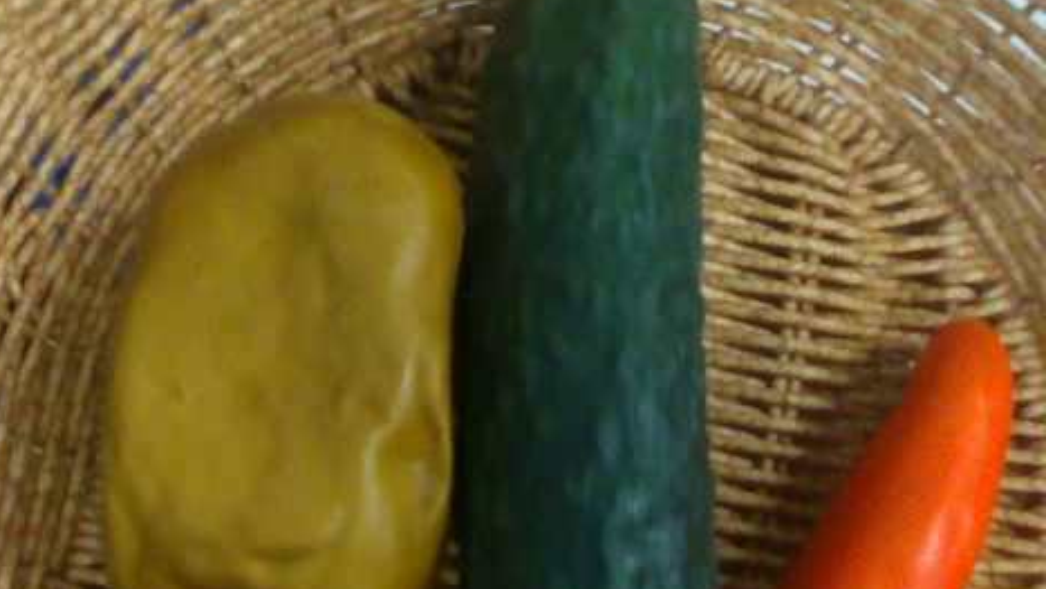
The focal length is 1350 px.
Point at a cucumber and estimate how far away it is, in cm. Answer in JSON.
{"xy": [587, 453], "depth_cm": 18.8}
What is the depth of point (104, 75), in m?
0.235
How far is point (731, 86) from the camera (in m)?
0.257
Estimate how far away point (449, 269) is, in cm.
20.3
